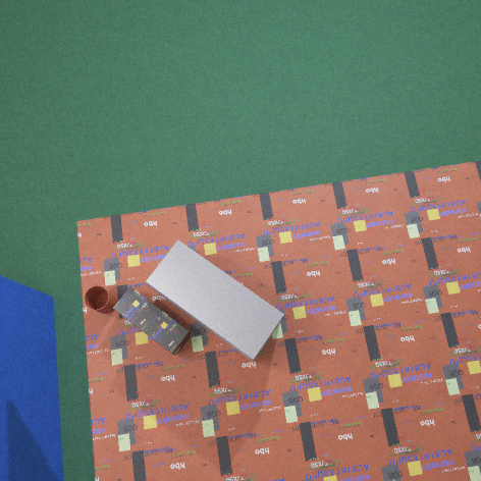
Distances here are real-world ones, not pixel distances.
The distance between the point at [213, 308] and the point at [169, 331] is 13 cm.
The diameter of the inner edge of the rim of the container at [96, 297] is 5 cm.
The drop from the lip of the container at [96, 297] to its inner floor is 7 cm.
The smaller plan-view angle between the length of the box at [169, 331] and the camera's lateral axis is 37 degrees.
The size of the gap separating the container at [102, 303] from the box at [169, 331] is 1 cm.
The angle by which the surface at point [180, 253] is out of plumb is 90 degrees.
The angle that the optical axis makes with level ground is 74 degrees.
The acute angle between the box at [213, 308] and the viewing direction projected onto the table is 50 degrees.
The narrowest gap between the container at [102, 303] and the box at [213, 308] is 9 cm.
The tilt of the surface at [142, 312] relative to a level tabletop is 0 degrees.
